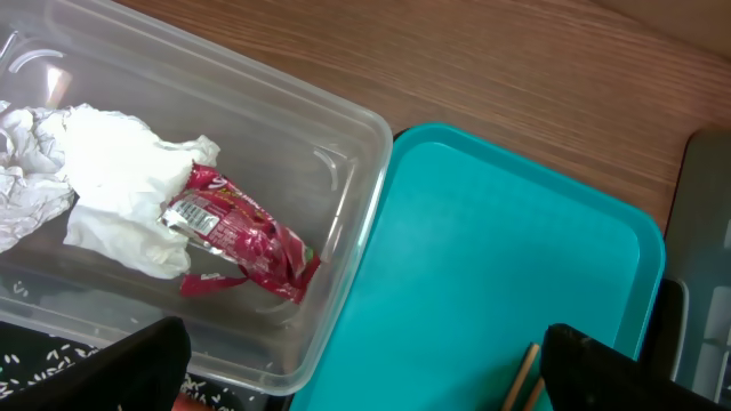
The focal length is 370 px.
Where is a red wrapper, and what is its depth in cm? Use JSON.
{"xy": [222, 215], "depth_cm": 25.2}
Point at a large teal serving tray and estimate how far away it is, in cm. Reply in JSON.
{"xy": [508, 251], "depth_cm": 35.7}
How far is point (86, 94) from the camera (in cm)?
30.1
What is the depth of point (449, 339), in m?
0.344
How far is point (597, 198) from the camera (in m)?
0.364
